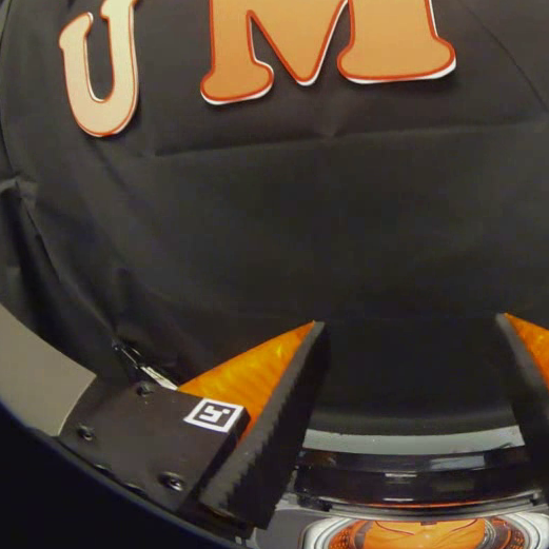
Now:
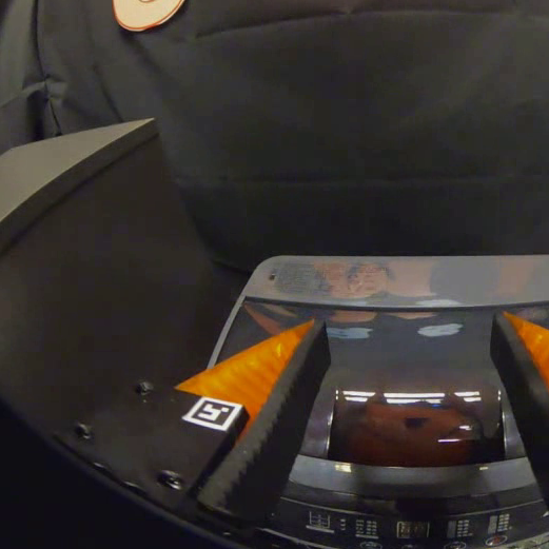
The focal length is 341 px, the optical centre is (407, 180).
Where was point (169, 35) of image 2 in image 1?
[128, 147]
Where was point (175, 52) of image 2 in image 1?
[138, 168]
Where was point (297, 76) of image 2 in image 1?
[277, 212]
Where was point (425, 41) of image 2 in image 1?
[431, 168]
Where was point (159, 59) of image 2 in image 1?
[124, 173]
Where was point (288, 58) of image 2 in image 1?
[263, 190]
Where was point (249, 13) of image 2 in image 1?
[209, 131]
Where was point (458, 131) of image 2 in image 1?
[476, 268]
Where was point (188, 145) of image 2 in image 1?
[171, 270]
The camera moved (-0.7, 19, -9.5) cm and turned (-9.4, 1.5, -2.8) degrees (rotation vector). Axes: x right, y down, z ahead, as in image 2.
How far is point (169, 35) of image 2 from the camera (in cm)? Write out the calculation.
In image 1: (128, 147)
Lens distortion: too large to triangulate
Estimated depth ≈ 52.8 cm
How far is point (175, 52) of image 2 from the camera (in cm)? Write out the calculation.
In image 1: (138, 168)
Lens distortion: too large to triangulate
Estimated depth ≈ 55.0 cm
